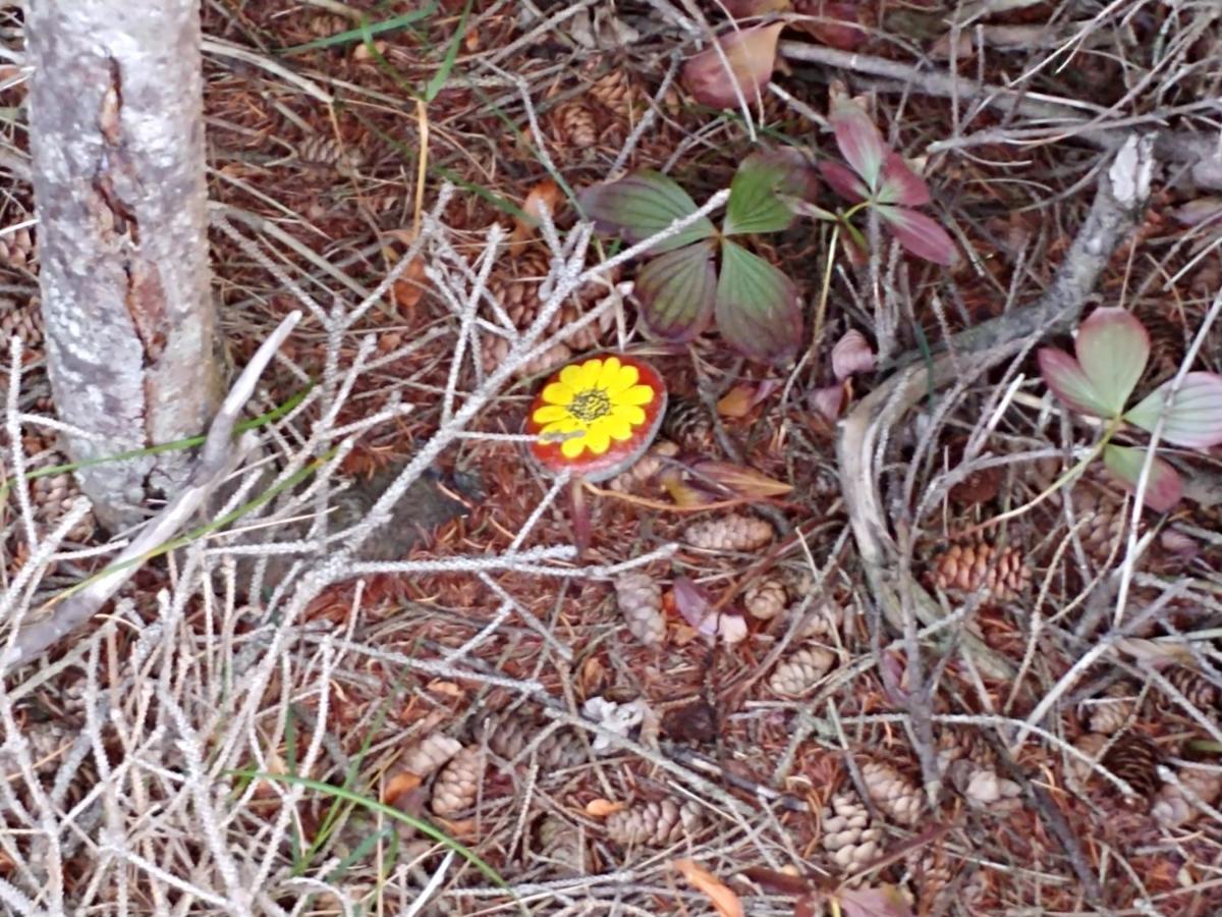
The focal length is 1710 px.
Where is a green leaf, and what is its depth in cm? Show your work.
Pixel: (644, 209)
Opposite edges: (580, 195), (715, 227)
Span in the image = sqrt((715 - 580)^2 + (227 - 195)^2) = 139 px
Real span: about 6.7 cm
Depth = focal length * real span / span in the image = 1710 * 6.7 / 139 = 82.4 cm
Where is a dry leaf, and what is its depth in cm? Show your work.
Pixel: (740, 68)
Opposite edges: (692, 96), (783, 27)
Span in the image = sqrt((783 - 692)^2 + (96 - 27)^2) = 114 px
Real span: about 5.6 cm
Depth = focal length * real span / span in the image = 1710 * 5.6 / 114 = 84.0 cm
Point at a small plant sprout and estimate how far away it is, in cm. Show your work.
Pixel: (713, 255)
Opposite edges: (622, 178), (800, 330)
Span in the image = sqrt((800 - 622)^2 + (330 - 178)^2) = 234 px
Real span: about 11.3 cm
Depth = focal length * real span / span in the image = 1710 * 11.3 / 234 = 82.6 cm
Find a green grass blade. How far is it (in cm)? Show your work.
Pixel: (389, 814)
Opposite edges: (227, 770), (515, 895)
Span in the image = sqrt((515 - 227)^2 + (895 - 770)^2) = 314 px
Real span: about 13.4 cm
Depth = focal length * real span / span in the image = 1710 * 13.4 / 314 = 73.0 cm
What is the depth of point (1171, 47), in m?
0.819
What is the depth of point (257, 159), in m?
0.841
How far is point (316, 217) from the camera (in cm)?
84.2
